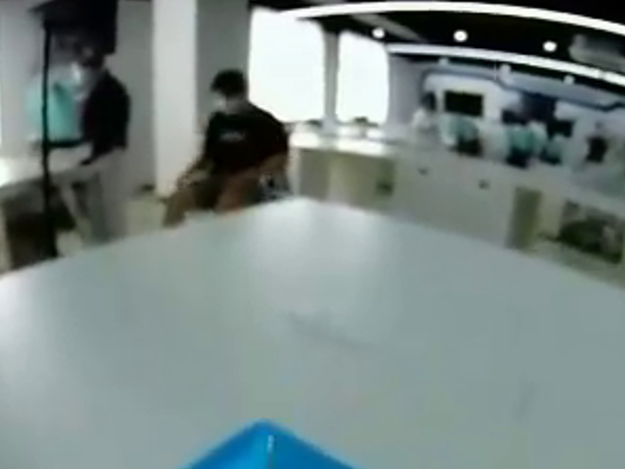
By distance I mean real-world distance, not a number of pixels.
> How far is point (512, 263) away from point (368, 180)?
Around 104.5 in.
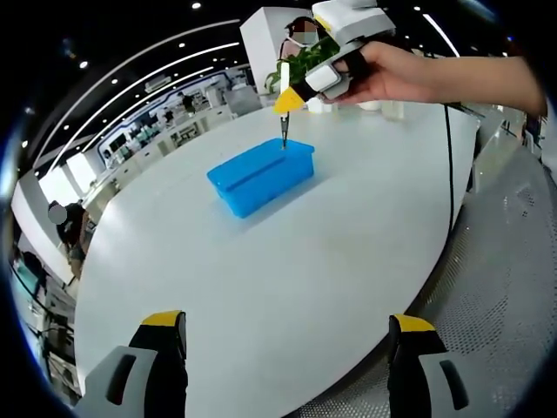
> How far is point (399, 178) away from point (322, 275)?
Around 8.9 in.
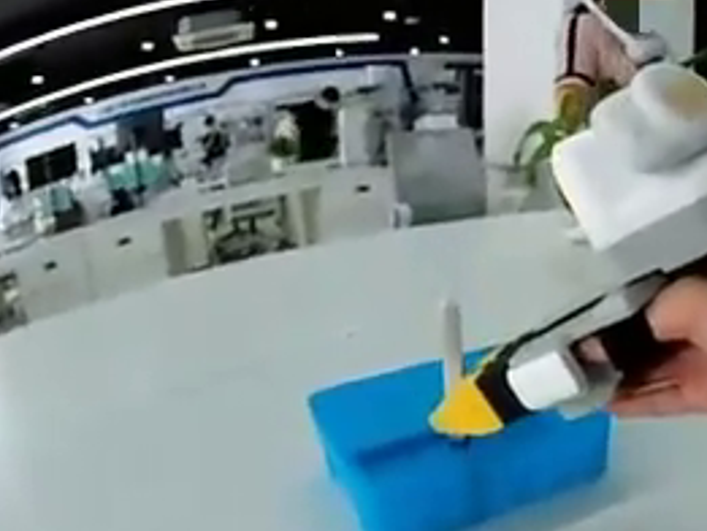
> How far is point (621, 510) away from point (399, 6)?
Around 205.2 in.
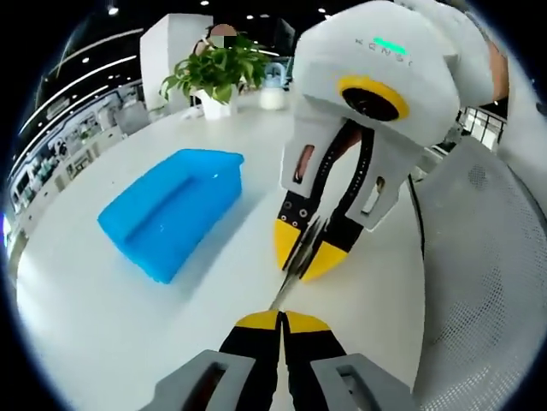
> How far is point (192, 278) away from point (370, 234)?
Around 7.7 in.
